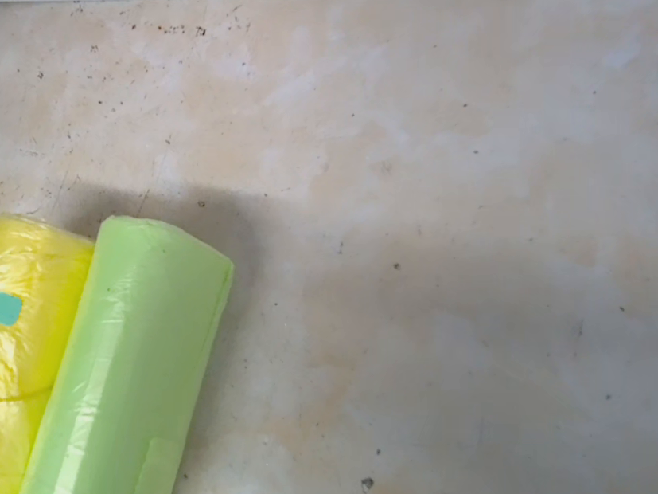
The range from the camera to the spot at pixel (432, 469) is 0.186 m.
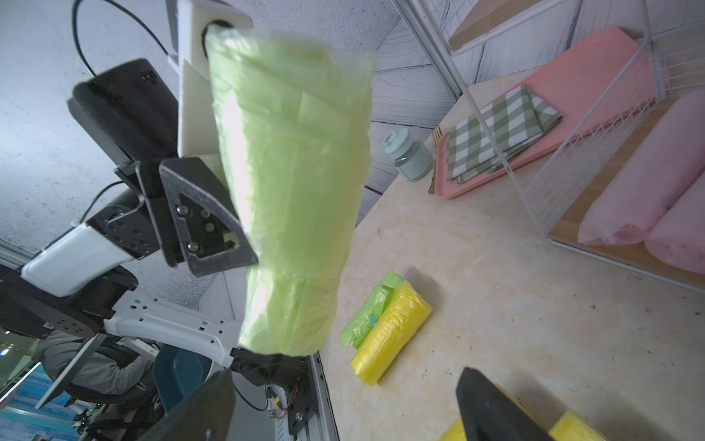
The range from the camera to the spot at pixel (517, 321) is 0.271 m.
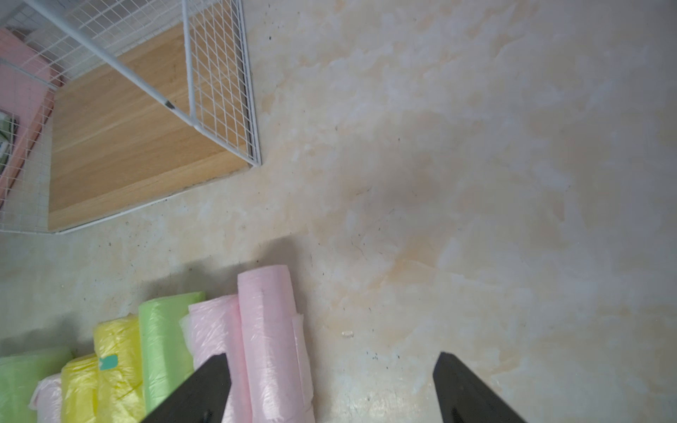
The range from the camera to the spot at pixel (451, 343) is 0.176 m.
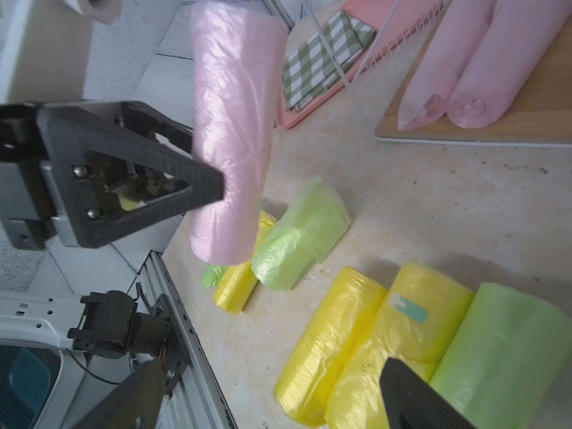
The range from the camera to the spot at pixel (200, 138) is 0.126 m.
